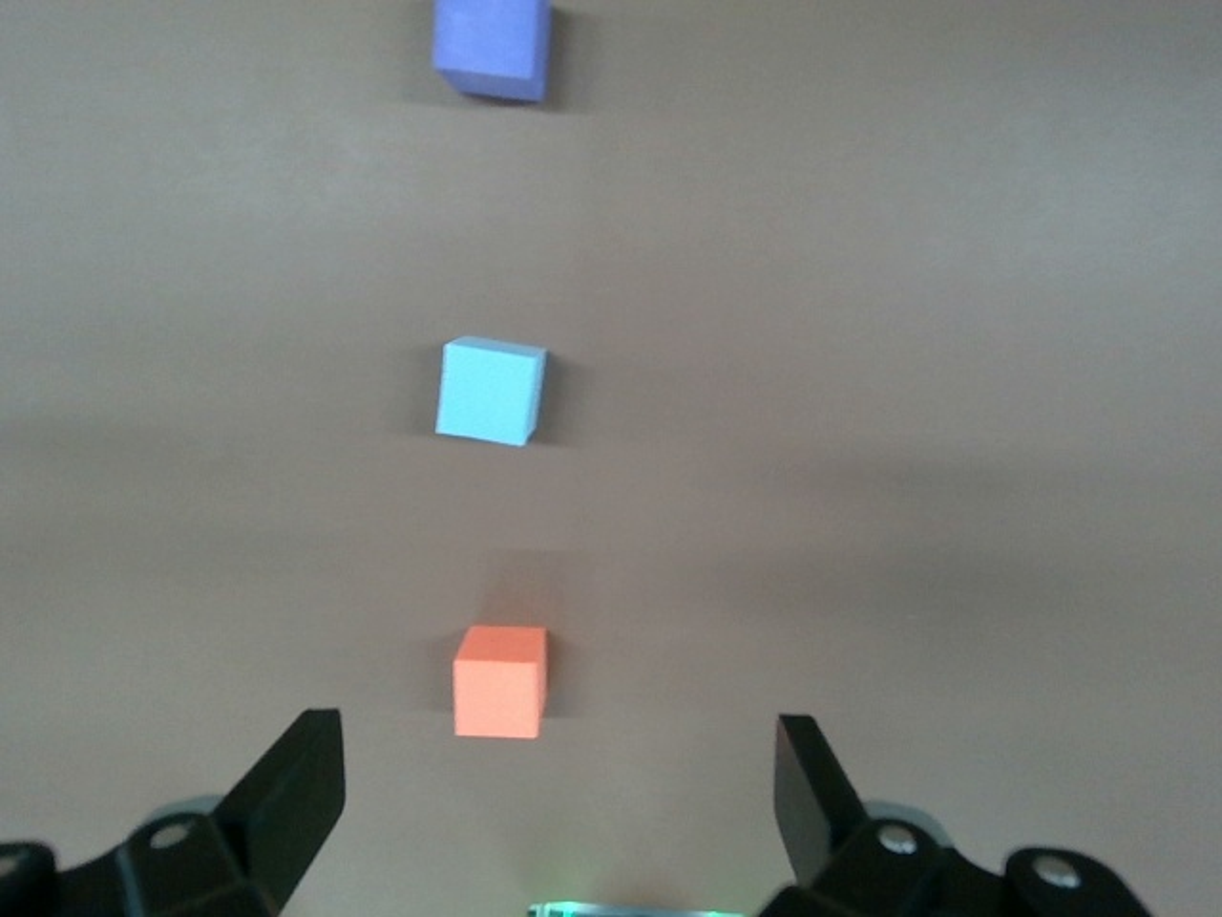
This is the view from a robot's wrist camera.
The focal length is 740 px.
What's the minimum gripper opening that fits around the orange block at (x=501, y=681) (centimeters)? Digits only. 7.0
gripper aperture needed for the blue block at (x=491, y=390) (centimeters)? Digits only. 6.6
Between the orange block at (x=501, y=681) and the purple block at (x=491, y=46), what's closest to the camera? purple block
